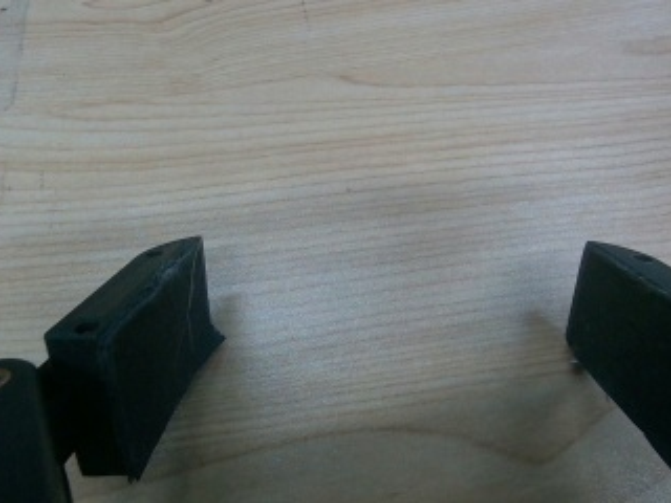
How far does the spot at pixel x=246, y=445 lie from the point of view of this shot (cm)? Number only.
9.4

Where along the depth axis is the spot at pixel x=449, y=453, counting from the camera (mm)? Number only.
92

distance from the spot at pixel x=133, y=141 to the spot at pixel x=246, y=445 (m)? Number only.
0.088

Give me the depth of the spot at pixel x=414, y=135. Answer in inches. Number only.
5.0

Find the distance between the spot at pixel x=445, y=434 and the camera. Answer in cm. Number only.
9.3

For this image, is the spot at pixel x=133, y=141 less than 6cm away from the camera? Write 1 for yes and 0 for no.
0

